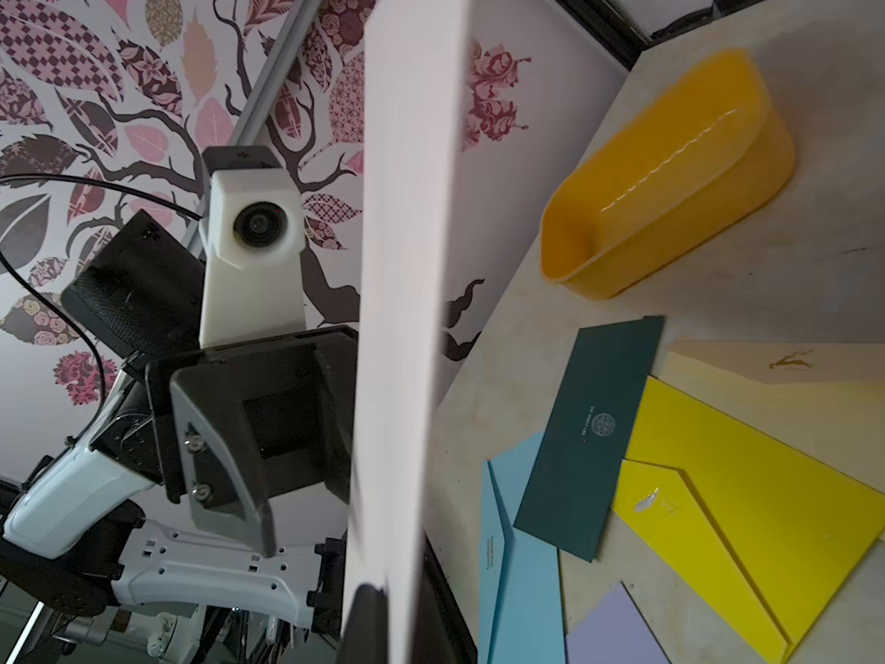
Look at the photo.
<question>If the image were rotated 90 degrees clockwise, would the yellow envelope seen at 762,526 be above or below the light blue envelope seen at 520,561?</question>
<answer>below</answer>
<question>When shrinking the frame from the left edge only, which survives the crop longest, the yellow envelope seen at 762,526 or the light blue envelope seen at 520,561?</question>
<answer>the yellow envelope</answer>
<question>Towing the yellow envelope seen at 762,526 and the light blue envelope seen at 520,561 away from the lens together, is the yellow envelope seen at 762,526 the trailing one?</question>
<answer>yes</answer>
